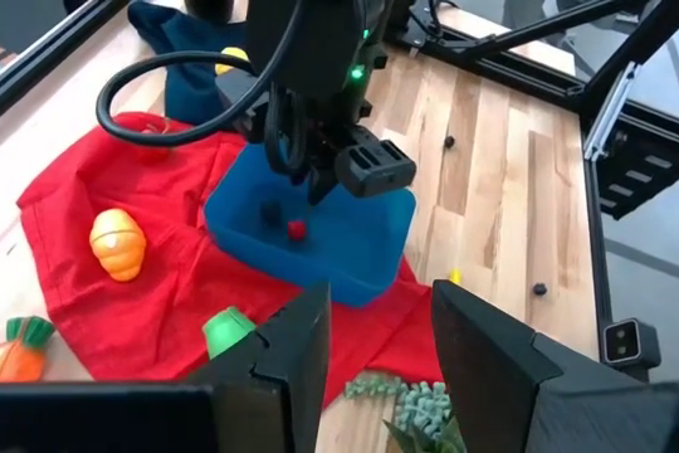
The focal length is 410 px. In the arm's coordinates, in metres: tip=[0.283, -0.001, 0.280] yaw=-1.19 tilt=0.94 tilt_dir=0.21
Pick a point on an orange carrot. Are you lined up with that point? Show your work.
Orange carrot: pixel (16, 357)
Spot straight below the gripper: (286, 433)
Gap right in the image ≈ -0.211 m
Gap up in the image ≈ 0.040 m
Image right, in the arm's axes = (cos(yaw), sin(yaw)) = (cos(-1.19), sin(-1.19)) = (0.372, -0.928)
Image up, in the arm's axes = (-sin(yaw), cos(yaw)) = (0.928, 0.372)
Move = gap right * image right + gap up * image up = -0.211 * (0.372, -0.928) + 0.040 * (0.928, 0.372) = (-0.041, 0.211) m
Goal = tip + move = (0.283, -0.001) + (-0.041, 0.211) = (0.242, 0.210) m
Length of the move = sqrt((-0.041)^2 + 0.211^2) = 0.215 m
Lined up (within 0.02 m)? 0.215 >= 0.02, so no
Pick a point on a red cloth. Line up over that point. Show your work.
Red cloth: pixel (128, 325)
Spot straight below the gripper: (286, 433)
Gap right in the image ≈ -0.149 m
Gap up in the image ≈ 0.082 m
Image right, in the arm's axes = (cos(yaw), sin(yaw)) = (cos(-1.19), sin(-1.19)) = (0.372, -0.928)
Image up, in the arm's axes = (-sin(yaw), cos(yaw)) = (0.928, 0.372)
Move = gap right * image right + gap up * image up = -0.149 * (0.372, -0.928) + 0.082 * (0.928, 0.372) = (0.021, 0.169) m
Goal = tip + move = (0.283, -0.001) + (0.021, 0.169) = (0.304, 0.168) m
Length of the move = sqrt(0.021^2 + 0.169^2) = 0.170 m
Lined up before the move (within 0.02 m)? 0.170 >= 0.02, so no
